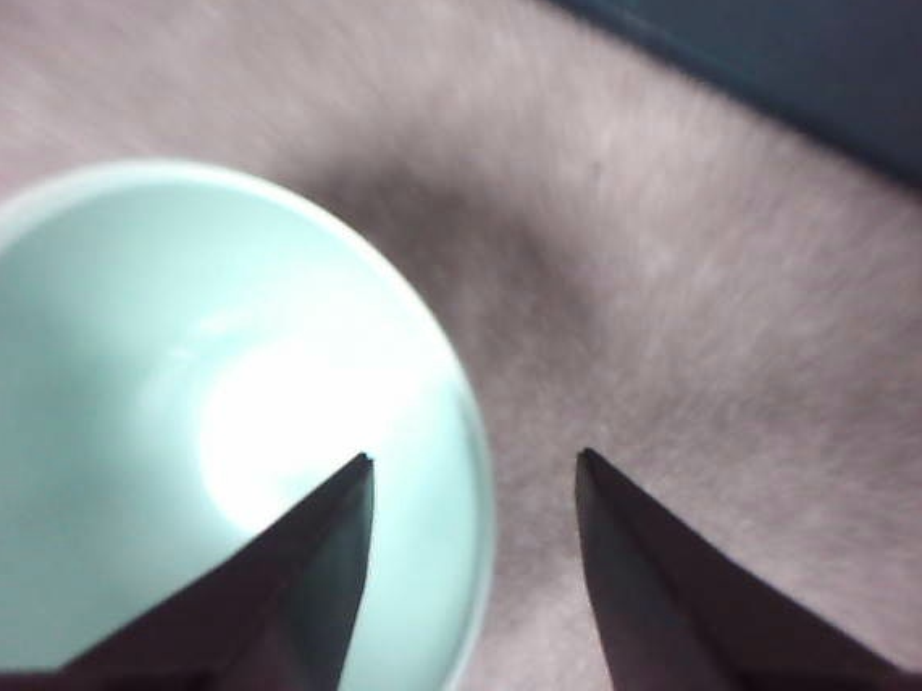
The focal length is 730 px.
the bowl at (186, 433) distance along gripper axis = 54 mm.
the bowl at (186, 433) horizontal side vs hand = Left.
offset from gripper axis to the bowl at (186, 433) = 72 mm left, 25 mm down.
